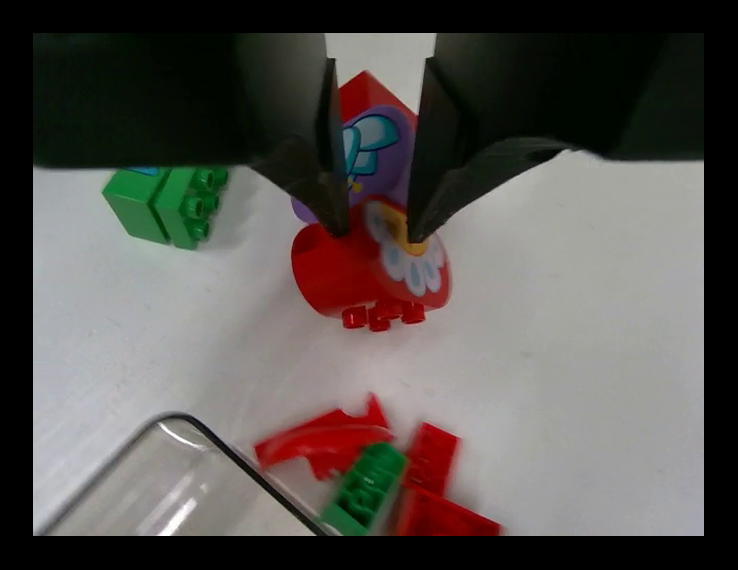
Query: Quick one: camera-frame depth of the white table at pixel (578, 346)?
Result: 19.6 cm
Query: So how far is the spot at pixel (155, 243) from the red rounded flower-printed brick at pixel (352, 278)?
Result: 10.6 cm
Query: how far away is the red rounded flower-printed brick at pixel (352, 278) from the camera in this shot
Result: 13.9 cm
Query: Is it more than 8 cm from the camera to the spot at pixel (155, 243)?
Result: yep
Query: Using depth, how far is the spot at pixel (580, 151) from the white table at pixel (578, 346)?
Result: 13.9 cm
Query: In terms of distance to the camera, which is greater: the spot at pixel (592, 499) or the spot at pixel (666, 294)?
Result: the spot at pixel (666, 294)
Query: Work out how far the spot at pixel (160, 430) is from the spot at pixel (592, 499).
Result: 17.2 cm
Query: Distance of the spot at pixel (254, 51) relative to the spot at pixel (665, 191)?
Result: 30.3 cm
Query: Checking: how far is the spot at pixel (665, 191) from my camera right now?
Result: 25.9 cm
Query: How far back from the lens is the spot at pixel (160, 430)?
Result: 15.3 cm
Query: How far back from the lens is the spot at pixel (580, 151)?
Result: 26.4 cm
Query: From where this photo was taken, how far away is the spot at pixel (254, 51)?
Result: 3.5 cm
